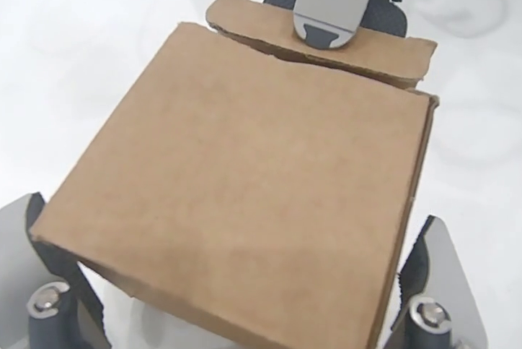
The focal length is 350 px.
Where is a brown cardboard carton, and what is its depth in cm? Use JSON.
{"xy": [243, 193], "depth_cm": 9.2}
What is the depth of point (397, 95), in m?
0.105
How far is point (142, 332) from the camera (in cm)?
15.3
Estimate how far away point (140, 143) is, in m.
0.099
